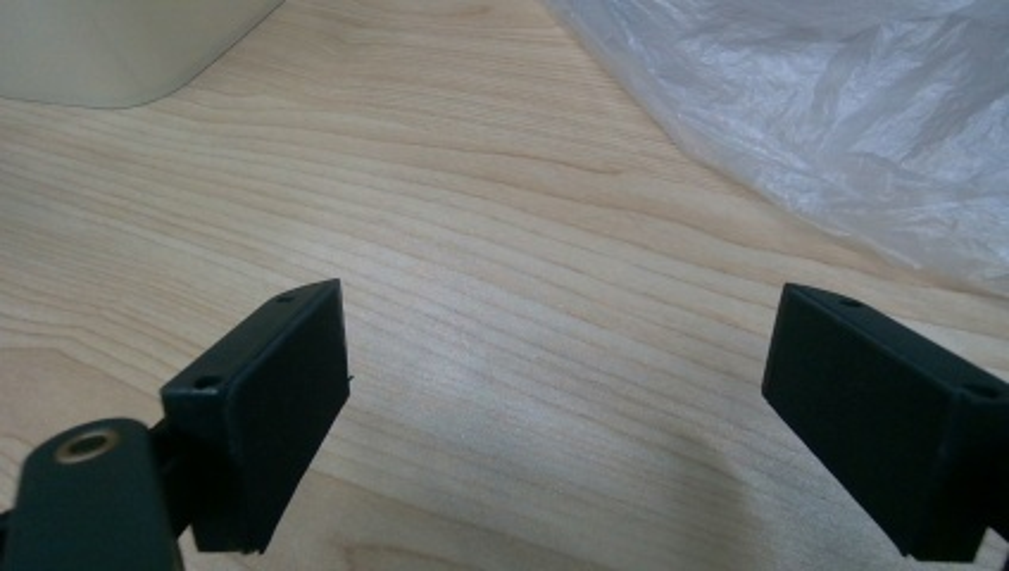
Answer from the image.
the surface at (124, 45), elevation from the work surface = 2.3 cm
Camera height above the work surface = 11.3 cm
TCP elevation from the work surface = 2.0 cm
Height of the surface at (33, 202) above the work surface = 0.0 cm
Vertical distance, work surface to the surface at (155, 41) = 1.9 cm
